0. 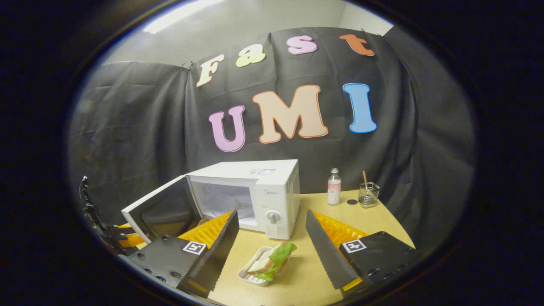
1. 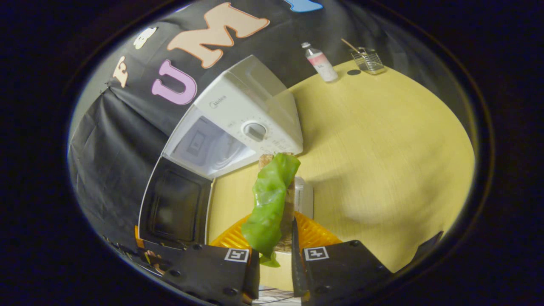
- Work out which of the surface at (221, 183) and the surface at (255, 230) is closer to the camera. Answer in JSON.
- {"result": "surface at (255, 230)"}
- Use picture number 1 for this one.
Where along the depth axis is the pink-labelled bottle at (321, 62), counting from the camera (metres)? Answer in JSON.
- {"result_m": 0.298}
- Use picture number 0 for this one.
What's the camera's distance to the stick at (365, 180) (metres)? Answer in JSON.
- {"result_m": 0.500}
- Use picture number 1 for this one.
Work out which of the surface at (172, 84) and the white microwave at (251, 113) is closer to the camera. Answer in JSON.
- {"result": "white microwave at (251, 113)"}
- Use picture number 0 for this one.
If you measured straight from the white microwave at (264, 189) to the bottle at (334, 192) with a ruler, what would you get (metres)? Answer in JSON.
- {"result_m": 0.361}
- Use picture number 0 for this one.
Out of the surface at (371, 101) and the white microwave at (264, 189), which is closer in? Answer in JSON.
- {"result": "white microwave at (264, 189)"}
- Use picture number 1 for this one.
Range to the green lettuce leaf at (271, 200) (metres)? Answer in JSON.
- {"result_m": 0.100}
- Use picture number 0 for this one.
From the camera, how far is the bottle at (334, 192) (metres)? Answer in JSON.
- {"result_m": 0.533}
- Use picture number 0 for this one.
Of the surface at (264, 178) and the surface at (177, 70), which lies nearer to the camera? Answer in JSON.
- {"result": "surface at (264, 178)"}
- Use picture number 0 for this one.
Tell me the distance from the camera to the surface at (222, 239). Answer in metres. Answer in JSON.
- {"result_m": 0.084}
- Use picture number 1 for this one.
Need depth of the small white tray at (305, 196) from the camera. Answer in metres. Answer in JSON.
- {"result_m": 0.200}
